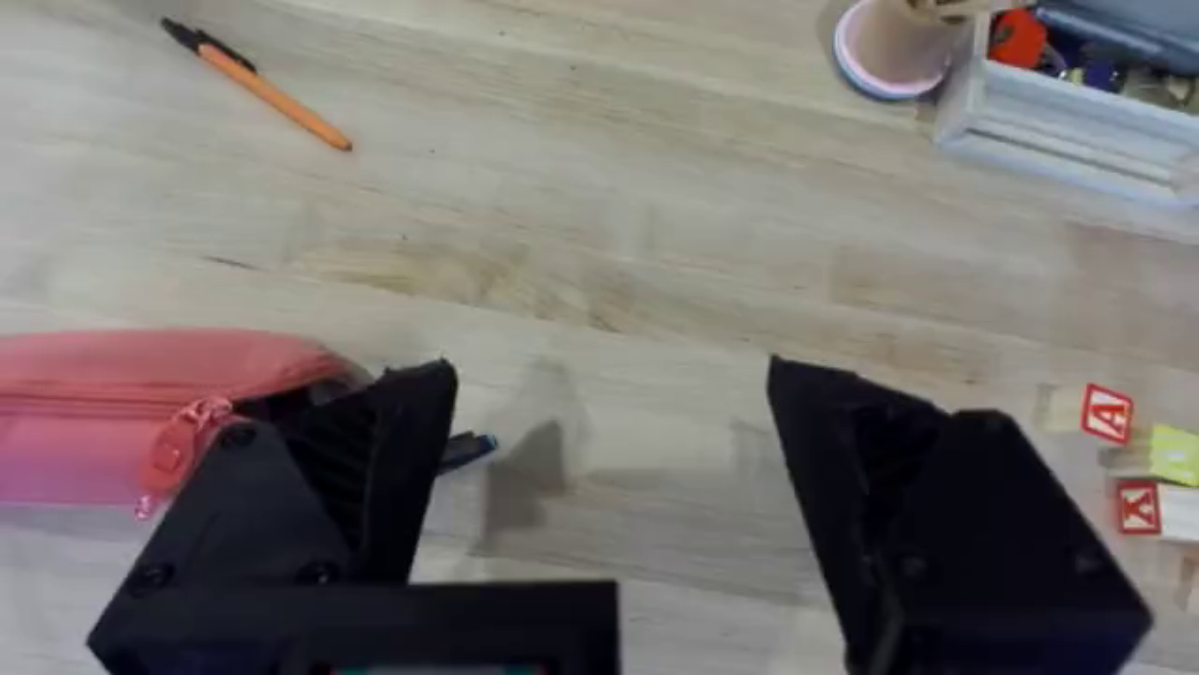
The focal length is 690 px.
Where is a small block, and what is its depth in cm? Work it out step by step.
Location: (1106, 411)
Endpoints: (1081, 406), (1129, 422)
Size in pixels = sqrt((1129 - 1081)**2 + (422 - 406)**2) = 51 px
Actual size ~ 2.8 cm
Distance = focal length * actual size / size in pixels = 690 * 2.8 / 51 = 37.9 cm
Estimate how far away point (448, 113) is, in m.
0.442
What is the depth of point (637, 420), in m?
0.401
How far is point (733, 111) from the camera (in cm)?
46.1
